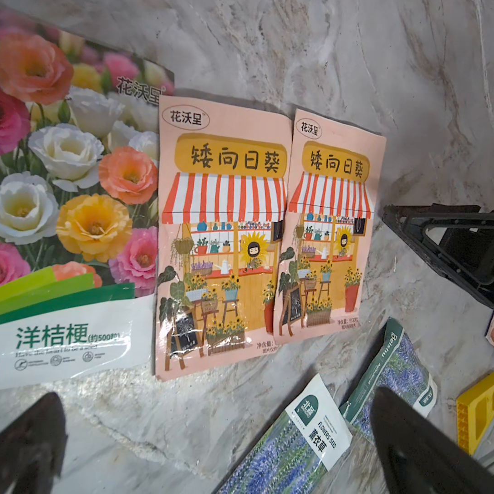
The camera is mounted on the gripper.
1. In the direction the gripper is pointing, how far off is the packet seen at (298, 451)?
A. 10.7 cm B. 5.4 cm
A
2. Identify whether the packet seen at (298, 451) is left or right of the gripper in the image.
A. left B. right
B
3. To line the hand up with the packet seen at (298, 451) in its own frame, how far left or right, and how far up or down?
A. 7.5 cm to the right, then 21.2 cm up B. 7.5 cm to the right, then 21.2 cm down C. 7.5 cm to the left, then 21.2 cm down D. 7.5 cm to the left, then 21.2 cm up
B
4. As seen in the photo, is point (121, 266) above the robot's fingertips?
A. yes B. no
A
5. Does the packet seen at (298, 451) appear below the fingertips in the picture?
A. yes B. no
A
